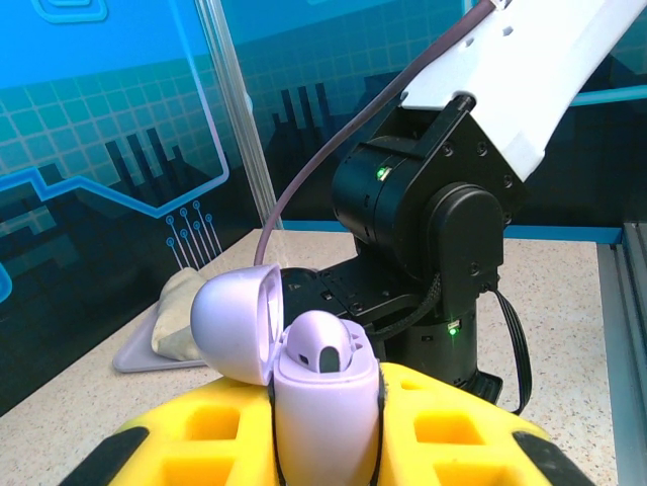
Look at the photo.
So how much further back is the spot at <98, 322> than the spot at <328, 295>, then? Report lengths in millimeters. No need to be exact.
463
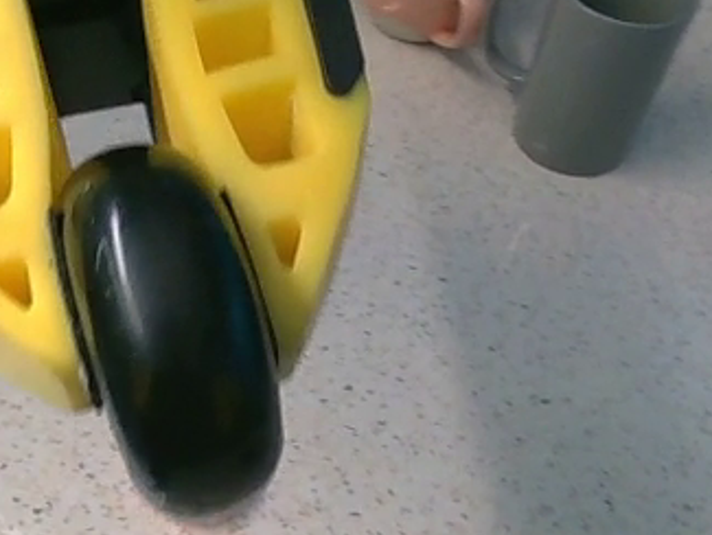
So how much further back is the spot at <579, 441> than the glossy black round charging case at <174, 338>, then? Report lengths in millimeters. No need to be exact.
365
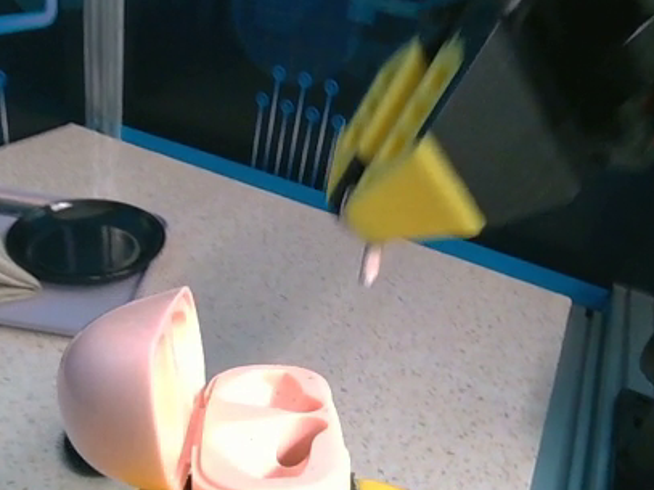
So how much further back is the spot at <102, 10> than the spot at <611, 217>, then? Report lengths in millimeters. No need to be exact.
128
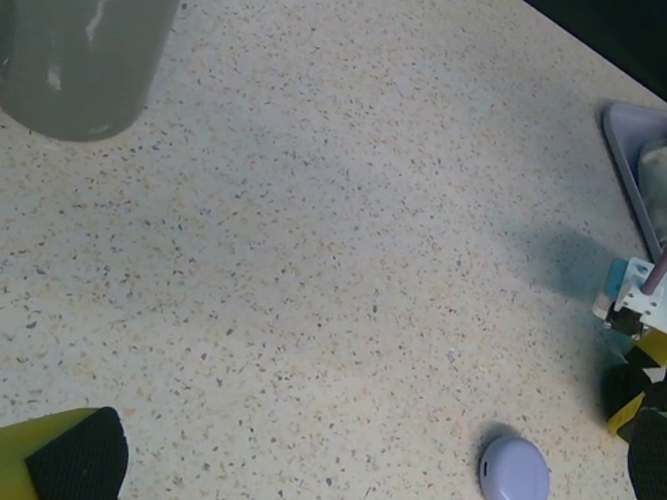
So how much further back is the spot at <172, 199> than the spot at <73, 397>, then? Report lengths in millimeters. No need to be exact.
53
